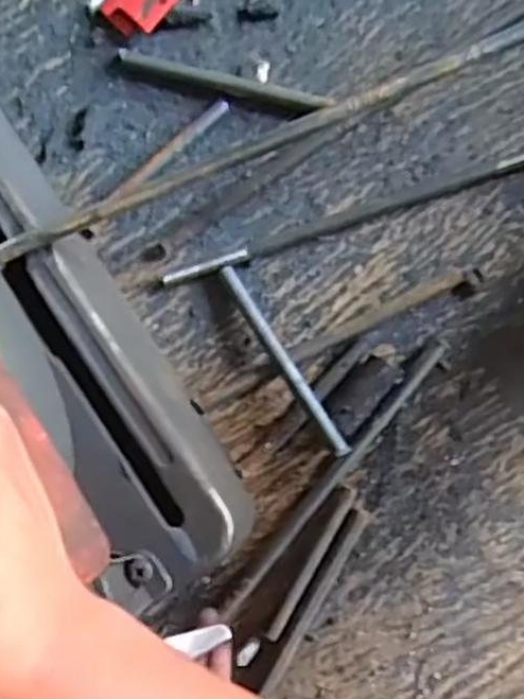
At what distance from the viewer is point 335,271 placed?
56.4cm

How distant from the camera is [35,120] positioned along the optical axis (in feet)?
1.964

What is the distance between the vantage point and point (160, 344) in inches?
22.82

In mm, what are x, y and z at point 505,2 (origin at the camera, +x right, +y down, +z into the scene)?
(161, -229, 559)

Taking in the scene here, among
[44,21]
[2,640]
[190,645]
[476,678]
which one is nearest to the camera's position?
[2,640]

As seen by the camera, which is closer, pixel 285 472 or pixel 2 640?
pixel 2 640

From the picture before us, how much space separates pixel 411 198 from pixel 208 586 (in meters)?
0.304

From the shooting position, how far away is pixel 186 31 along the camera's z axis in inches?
23.07

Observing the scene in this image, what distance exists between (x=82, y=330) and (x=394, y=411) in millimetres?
214

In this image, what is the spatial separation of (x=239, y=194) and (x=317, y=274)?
0.259 feet

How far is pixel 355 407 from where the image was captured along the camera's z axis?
0.533m

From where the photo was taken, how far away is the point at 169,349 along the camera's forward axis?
1.899 feet

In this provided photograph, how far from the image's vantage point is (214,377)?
571 mm

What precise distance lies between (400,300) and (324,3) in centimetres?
21.4

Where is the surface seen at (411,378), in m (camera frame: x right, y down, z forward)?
(0.099, 0.020, 0.542)

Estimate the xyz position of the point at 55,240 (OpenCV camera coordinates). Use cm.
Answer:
(-13.2, -7.0, 51.6)

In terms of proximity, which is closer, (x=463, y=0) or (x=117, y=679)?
(x=117, y=679)

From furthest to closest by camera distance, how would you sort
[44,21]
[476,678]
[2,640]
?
[44,21] → [476,678] → [2,640]

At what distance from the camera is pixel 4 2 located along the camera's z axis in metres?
0.609

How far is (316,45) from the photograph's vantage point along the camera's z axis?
57.7cm

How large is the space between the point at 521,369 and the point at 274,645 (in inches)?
9.88

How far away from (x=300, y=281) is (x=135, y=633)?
36.2 cm

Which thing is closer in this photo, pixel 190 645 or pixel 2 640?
pixel 2 640
